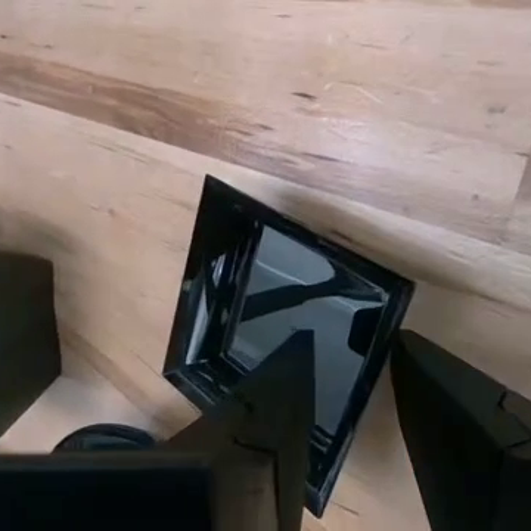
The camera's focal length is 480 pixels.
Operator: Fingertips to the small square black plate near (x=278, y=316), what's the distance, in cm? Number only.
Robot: 2.6
